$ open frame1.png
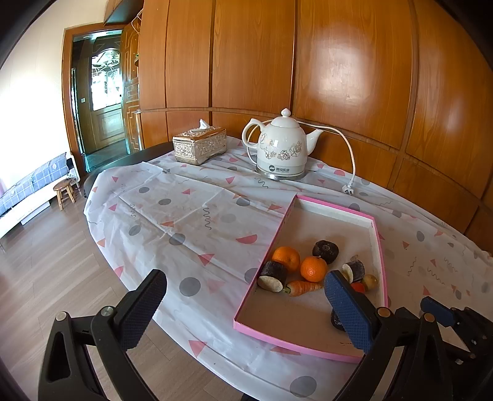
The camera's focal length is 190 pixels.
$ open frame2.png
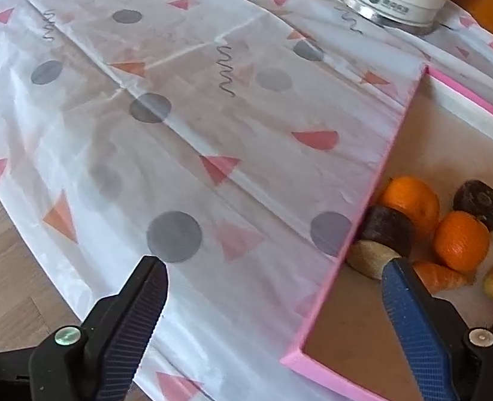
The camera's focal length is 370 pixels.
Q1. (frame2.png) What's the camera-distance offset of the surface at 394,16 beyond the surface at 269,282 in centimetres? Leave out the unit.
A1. 20.1

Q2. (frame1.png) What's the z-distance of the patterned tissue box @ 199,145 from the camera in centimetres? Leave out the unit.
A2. 56.9

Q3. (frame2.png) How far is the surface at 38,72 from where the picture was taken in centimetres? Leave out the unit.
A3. 25.2

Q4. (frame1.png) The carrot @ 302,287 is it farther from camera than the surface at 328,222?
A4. no

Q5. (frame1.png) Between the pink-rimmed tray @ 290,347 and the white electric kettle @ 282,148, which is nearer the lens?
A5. pink-rimmed tray

